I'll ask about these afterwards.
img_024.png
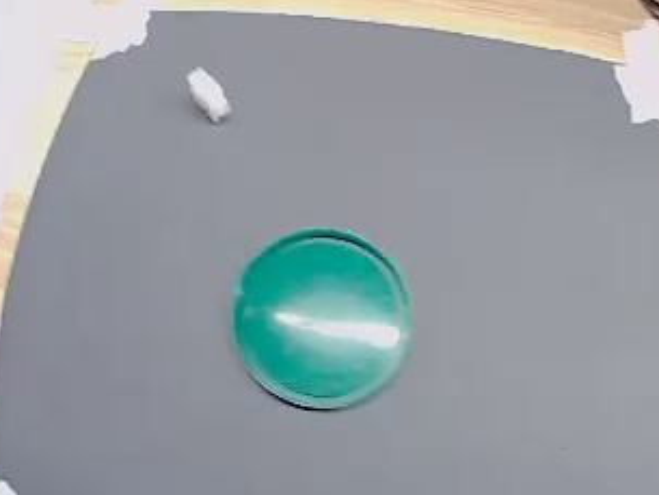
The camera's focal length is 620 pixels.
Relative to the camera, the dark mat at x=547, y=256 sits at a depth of 29.3 cm.
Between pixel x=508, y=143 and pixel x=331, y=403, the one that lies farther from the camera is pixel x=508, y=143.
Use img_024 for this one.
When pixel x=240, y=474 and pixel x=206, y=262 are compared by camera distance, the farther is pixel x=206, y=262.
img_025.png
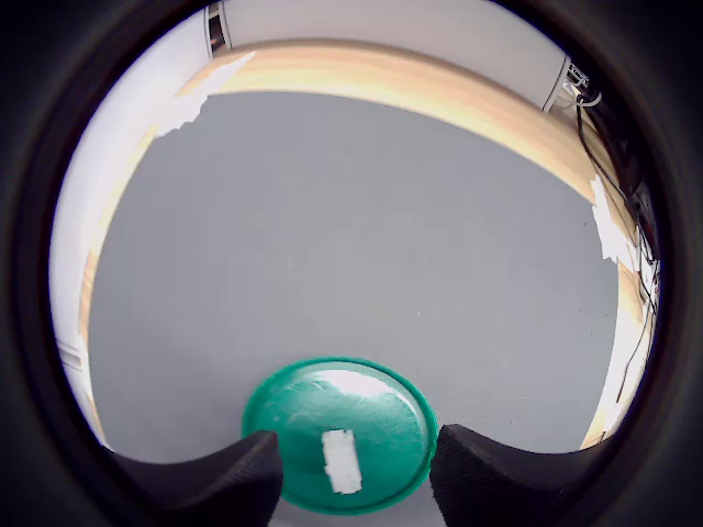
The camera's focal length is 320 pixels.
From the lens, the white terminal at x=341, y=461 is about 9.5 cm away.
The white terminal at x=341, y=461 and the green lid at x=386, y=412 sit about 3.1 cm from each other.
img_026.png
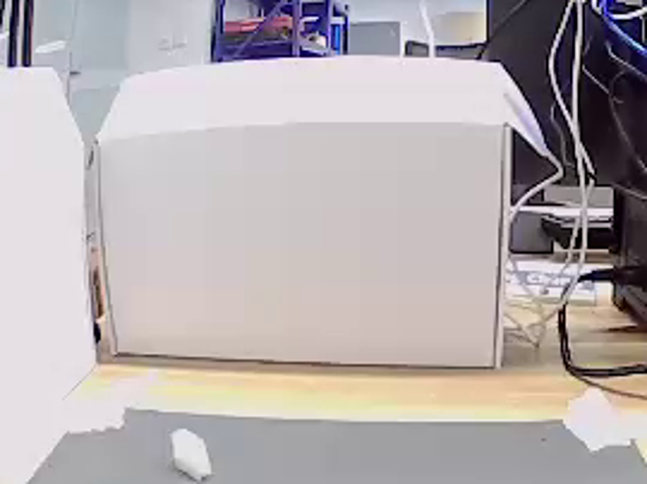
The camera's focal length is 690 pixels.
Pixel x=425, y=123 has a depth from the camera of 48.4 cm.
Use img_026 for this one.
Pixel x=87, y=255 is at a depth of 55.2 cm.
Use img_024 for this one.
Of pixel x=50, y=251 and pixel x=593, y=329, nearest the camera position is pixel x=593, y=329.
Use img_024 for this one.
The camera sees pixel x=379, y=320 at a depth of 28.6 cm.
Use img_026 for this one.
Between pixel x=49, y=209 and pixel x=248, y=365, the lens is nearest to pixel x=49, y=209.
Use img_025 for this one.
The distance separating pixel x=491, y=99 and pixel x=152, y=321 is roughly 27.5 cm.
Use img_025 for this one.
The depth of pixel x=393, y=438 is 11.3 cm.
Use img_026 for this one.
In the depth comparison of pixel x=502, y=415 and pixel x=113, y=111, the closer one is pixel x=502, y=415.
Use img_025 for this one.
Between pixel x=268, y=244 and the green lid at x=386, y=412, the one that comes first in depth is the green lid at x=386, y=412.
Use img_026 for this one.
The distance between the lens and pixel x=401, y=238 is 50.9 cm.
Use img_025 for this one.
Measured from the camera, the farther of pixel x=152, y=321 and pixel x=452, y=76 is pixel x=452, y=76.
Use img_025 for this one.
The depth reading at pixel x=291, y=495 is 10.1 cm.
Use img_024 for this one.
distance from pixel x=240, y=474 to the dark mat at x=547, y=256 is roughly 18.8 cm
